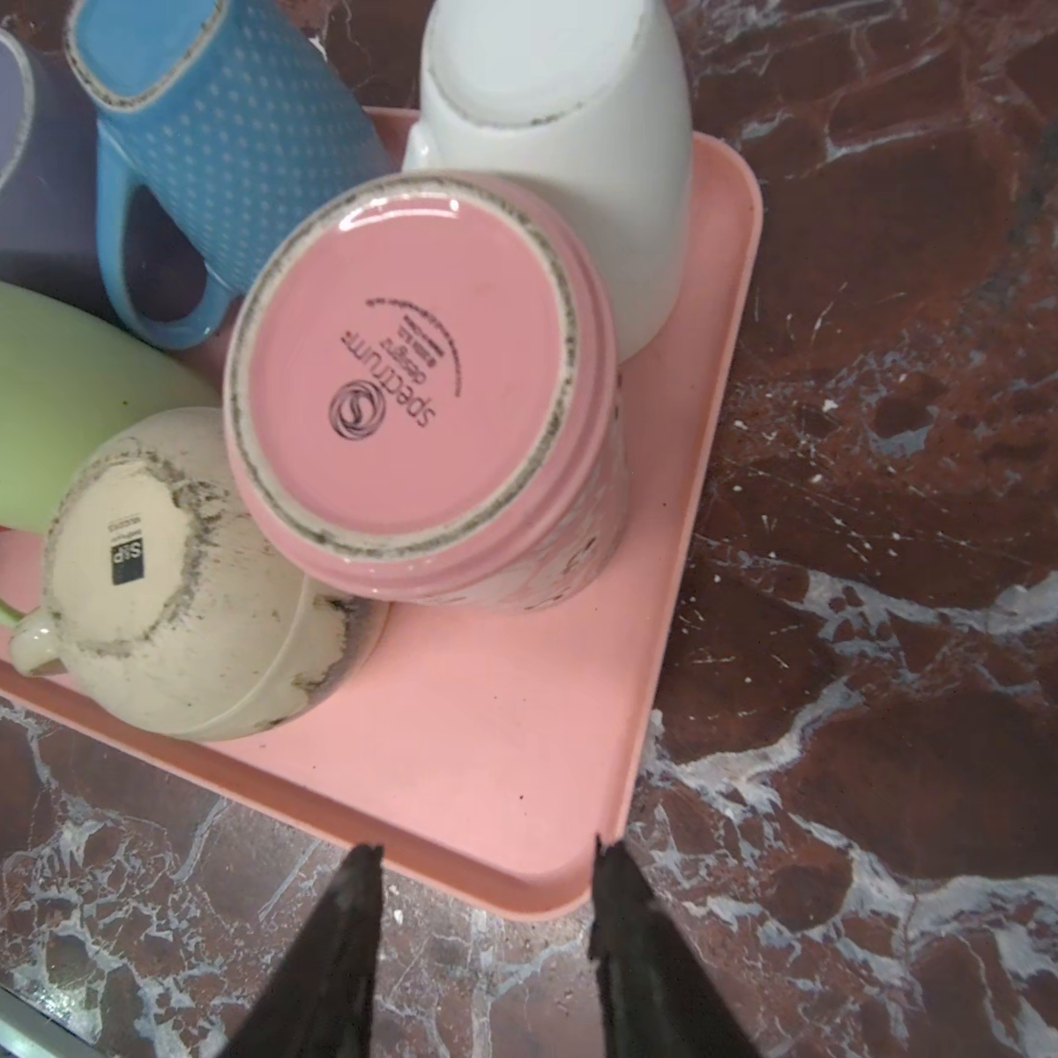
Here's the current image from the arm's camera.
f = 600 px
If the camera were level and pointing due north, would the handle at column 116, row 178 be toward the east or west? west
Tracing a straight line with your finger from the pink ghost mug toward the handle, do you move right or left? left
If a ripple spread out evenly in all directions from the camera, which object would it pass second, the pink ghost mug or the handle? the handle
